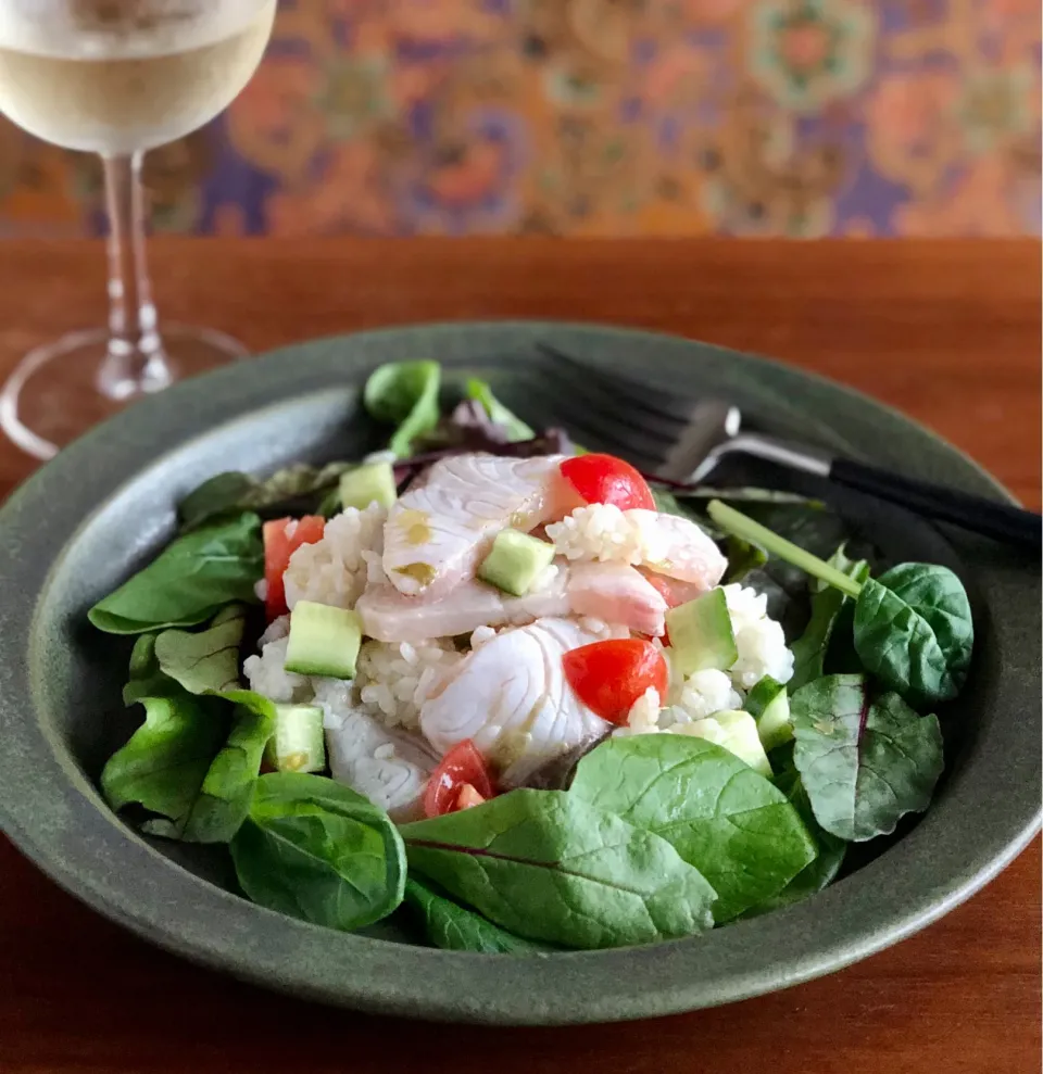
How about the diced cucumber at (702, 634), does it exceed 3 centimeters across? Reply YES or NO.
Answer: NO
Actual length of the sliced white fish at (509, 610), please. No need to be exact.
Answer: About 7 centimeters, I think.
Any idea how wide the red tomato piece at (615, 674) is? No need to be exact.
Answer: Best guess: 2 centimeters.
